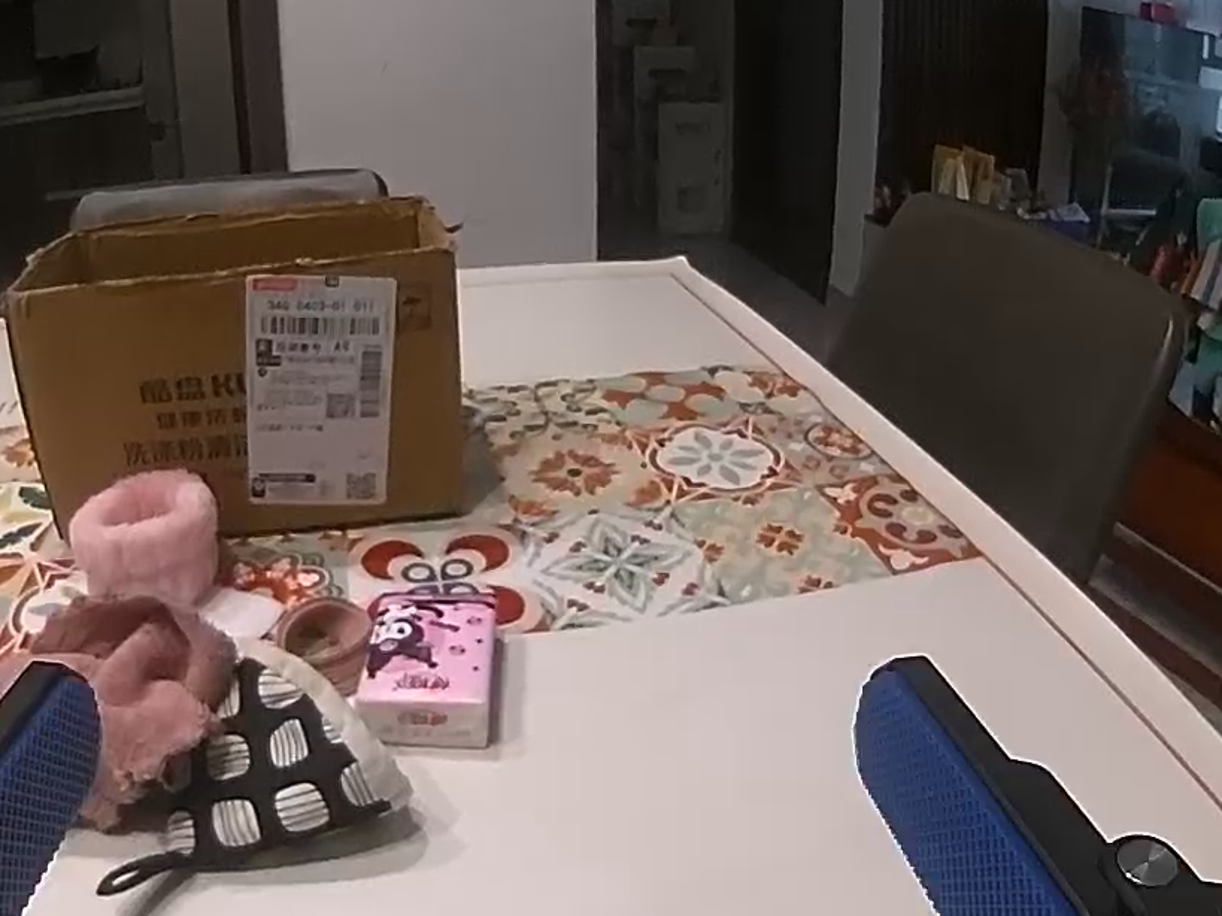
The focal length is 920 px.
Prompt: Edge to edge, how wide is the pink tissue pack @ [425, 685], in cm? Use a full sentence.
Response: Width-wise, the pink tissue pack @ [425, 685] comes in at 5.0 cm.

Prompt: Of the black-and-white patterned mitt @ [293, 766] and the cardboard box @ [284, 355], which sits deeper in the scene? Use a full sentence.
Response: Of the black-and-white patterned mitt @ [293, 766] and the cardboard box @ [284, 355], the more remote from the camera is the cardboard box.

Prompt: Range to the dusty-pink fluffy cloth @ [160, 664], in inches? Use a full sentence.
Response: The dusty-pink fluffy cloth @ [160, 664] lies at roughly 12.1 in from the camera.

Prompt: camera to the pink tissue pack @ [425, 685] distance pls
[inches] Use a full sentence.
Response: From the lens, the pink tissue pack @ [425, 685] is about 13.3 in away.

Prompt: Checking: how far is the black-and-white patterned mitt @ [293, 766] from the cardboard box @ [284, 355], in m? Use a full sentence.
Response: From the black-and-white patterned mitt @ [293, 766] to the cardboard box @ [284, 355] it is 0.216 m.

